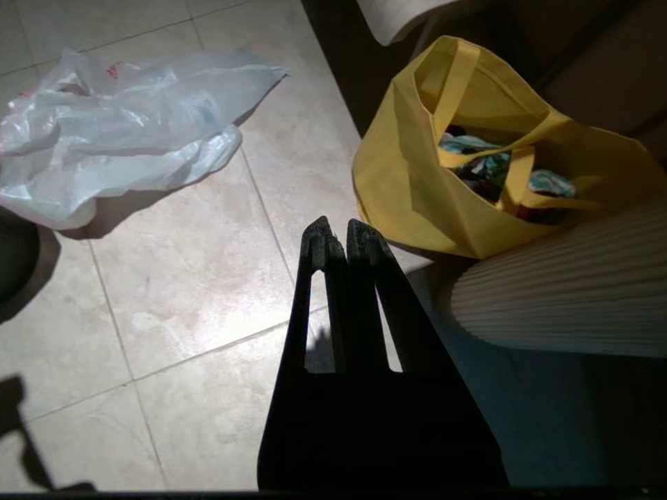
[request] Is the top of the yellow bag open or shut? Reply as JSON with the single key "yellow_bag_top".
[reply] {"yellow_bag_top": "open"}
[request] Say the depth of the pale ribbed furniture at 613,277. Tell me briefly.
[reply] 38.4 centimeters from the camera.
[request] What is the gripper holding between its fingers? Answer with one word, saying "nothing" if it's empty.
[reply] nothing
[request] For this image, determine the depth of point 255,228. Tell me briefly.
[reply] Approximately 78.3 centimeters.
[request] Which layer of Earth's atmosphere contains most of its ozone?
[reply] The stratosphere
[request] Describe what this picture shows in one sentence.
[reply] A black gripper points down over a pale tiled floor, with a crumpled translucent white plastic bag on the left and a yellow bag with handles beside a pale ribbed object on the right.
